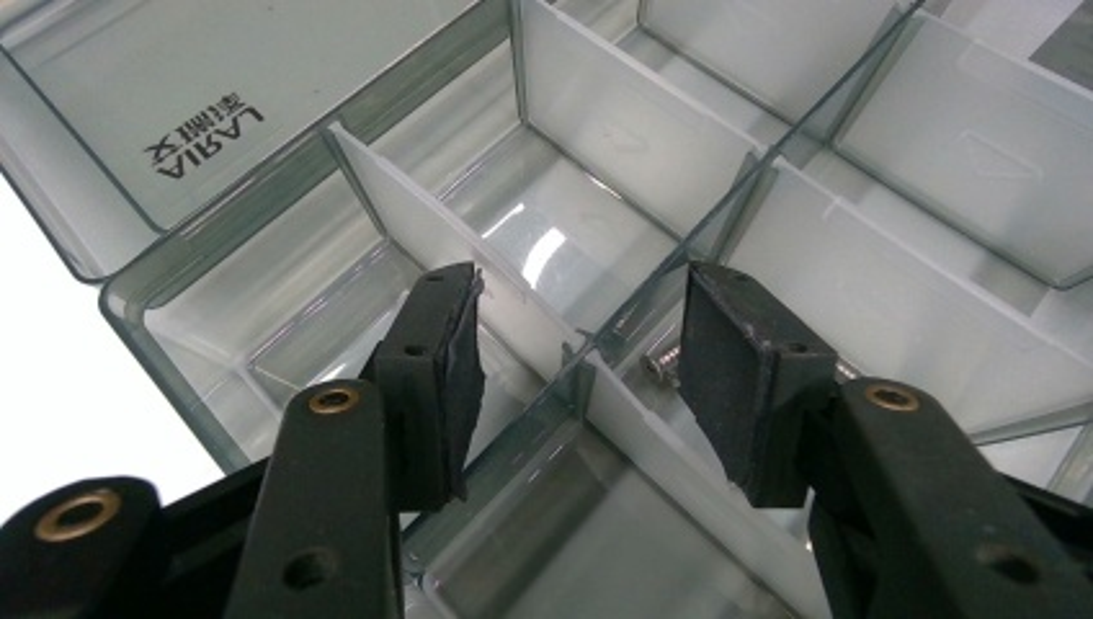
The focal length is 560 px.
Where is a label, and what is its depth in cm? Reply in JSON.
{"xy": [186, 148], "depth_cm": 15.4}
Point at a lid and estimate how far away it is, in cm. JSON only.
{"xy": [161, 94], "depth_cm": 16.2}
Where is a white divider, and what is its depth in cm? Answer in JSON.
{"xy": [426, 228], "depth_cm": 10.9}
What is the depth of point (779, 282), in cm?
11.9
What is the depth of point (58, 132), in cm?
15.8
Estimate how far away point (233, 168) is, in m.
0.151
